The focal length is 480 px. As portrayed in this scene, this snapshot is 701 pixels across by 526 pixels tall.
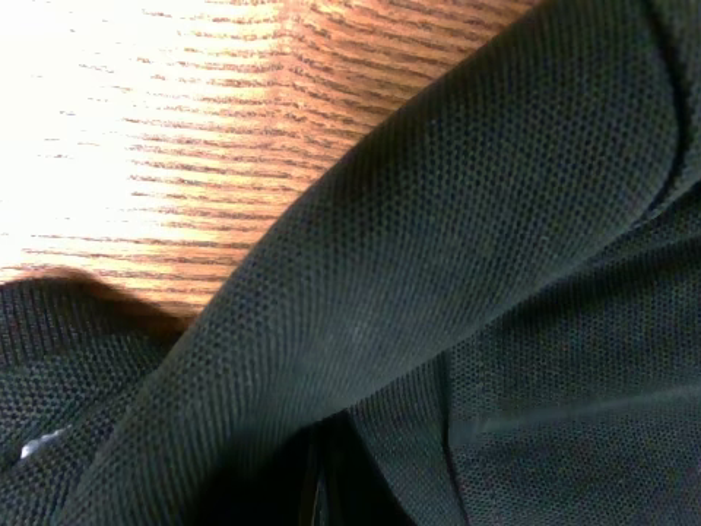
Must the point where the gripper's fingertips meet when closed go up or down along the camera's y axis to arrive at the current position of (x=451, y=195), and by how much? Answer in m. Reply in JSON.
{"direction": "up", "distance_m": 0.042}

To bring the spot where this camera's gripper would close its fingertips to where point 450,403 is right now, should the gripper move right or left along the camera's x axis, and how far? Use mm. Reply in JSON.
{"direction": "right", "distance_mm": 27}

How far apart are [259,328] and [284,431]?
1.8 cm

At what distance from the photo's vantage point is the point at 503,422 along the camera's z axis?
0.342 feet

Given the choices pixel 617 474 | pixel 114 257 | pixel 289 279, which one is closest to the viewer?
pixel 289 279

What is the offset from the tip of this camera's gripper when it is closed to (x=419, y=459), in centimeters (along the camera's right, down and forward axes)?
(2.1, 0.9, 0.9)

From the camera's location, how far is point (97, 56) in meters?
0.076

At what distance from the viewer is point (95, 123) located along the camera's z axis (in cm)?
8.0

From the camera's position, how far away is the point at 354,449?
0.073 metres

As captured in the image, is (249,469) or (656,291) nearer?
(249,469)

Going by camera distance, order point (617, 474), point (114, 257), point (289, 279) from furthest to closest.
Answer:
1. point (617, 474)
2. point (114, 257)
3. point (289, 279)

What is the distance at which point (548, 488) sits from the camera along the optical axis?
0.111 metres

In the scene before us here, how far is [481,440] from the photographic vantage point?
10.5cm

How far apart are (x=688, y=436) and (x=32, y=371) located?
13.8 centimetres

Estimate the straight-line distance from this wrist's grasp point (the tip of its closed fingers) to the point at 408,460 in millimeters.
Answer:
22

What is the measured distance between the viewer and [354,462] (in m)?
0.069

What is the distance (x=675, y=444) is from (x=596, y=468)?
19mm

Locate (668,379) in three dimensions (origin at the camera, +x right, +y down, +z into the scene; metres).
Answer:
(0.069, 0.025, 0.106)

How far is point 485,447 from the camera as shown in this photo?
106mm

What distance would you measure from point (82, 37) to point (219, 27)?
0.073 feet

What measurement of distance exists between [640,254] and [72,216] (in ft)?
0.369

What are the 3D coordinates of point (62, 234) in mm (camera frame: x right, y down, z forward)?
(-54, -5, 85)

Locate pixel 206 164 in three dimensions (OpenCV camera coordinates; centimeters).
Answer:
(-2.6, -1.8, 8.5)

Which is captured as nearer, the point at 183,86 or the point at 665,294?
the point at 183,86

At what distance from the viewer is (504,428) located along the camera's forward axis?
0.105 metres

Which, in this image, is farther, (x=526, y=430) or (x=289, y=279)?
(x=526, y=430)
